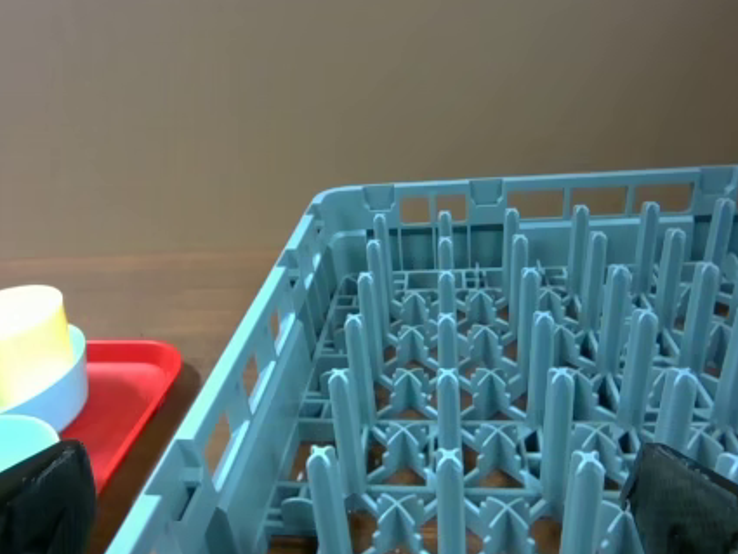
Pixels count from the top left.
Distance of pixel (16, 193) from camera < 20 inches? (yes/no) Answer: No
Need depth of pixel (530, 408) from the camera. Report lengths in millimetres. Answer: 349
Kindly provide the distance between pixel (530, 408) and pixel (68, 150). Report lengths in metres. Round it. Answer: 0.58
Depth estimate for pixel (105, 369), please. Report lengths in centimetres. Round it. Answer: 46
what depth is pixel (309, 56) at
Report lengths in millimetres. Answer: 568
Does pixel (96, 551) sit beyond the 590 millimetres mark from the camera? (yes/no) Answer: No
